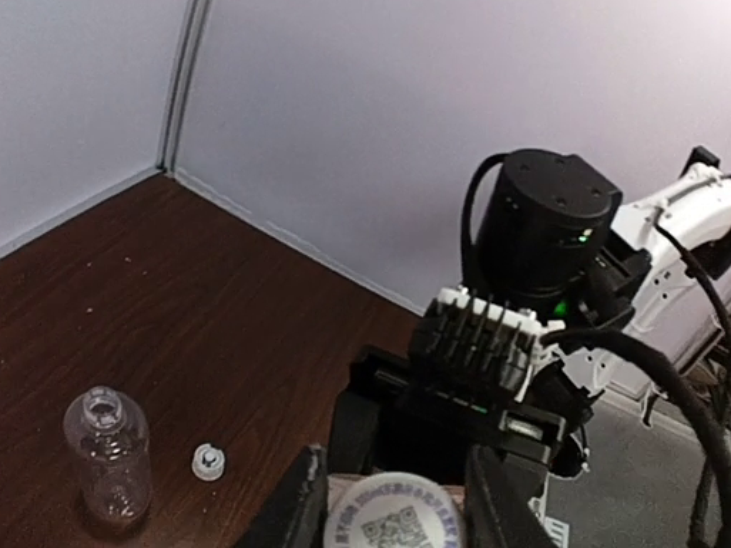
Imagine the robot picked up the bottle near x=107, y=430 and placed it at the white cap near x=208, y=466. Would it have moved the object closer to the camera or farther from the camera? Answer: farther
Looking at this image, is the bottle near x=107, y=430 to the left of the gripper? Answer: yes
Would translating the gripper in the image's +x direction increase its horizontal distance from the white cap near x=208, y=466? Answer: yes
